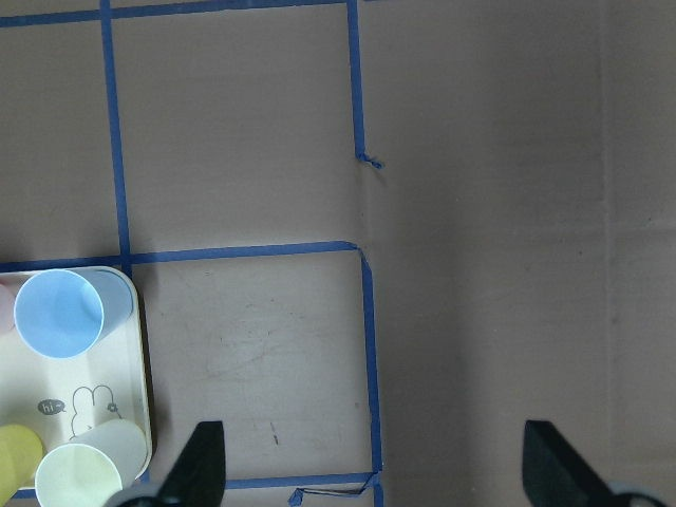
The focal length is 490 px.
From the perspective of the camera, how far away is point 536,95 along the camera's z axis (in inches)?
18.77

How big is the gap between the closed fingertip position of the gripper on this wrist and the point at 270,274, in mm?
343

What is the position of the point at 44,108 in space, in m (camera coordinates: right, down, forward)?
(-0.292, -0.145, 0.482)

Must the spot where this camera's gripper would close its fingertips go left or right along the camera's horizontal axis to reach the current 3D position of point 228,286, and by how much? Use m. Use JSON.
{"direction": "left", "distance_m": 0.125}

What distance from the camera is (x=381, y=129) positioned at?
48.0cm

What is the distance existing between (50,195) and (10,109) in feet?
0.30

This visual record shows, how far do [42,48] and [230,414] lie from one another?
40.8 cm

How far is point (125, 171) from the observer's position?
1.594 feet

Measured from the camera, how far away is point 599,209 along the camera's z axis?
483 millimetres

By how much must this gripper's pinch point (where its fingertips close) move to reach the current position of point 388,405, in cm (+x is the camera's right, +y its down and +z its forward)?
(3.6, 9.4, 33.7)

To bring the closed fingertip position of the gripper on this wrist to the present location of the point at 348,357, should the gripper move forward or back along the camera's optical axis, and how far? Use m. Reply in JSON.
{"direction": "forward", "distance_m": 0.335}

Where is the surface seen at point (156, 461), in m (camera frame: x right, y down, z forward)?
(-0.189, 0.212, 0.504)

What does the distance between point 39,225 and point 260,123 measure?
24.5cm

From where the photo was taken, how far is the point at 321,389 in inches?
19.57

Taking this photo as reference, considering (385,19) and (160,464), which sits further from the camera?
(160,464)

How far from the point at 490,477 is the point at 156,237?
1.370ft

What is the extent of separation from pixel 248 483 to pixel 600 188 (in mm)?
462

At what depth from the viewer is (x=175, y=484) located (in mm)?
112

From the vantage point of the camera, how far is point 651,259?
1.595 ft

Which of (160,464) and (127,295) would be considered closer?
(127,295)

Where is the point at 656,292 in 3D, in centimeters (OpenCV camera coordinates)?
(31.5, 3.6, 48.8)

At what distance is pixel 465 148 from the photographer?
18.92 inches

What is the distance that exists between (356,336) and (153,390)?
0.704 feet

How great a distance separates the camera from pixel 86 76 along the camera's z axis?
47.9 centimetres
